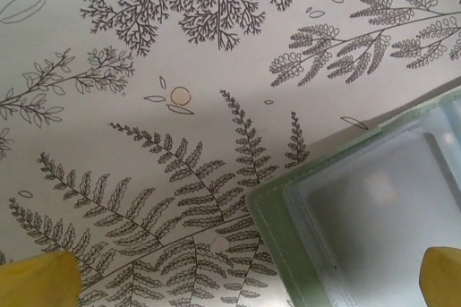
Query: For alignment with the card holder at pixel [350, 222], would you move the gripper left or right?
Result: right
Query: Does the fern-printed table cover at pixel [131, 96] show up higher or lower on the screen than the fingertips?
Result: higher
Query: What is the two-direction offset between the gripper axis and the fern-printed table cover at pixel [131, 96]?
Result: 1.8 in left and 1.1 in up
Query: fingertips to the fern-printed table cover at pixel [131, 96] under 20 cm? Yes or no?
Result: yes
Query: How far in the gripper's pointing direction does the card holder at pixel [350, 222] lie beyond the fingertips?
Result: 1.5 in
